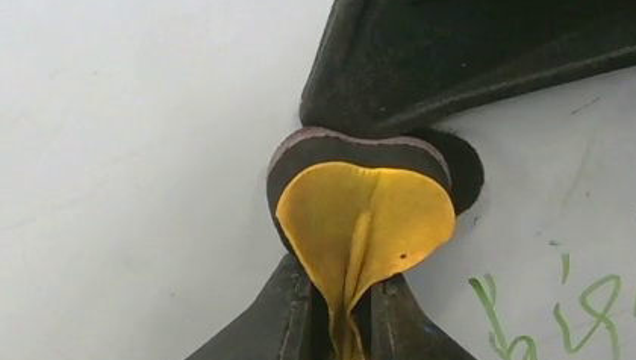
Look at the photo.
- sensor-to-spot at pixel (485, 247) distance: 151mm
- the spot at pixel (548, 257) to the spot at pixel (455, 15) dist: 69mm
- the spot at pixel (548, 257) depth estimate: 152mm
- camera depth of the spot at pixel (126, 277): 158mm
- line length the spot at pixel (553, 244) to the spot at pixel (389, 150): 55mm
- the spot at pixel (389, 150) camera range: 121mm
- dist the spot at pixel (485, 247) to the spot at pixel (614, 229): 30mm
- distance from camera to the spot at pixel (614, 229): 147mm
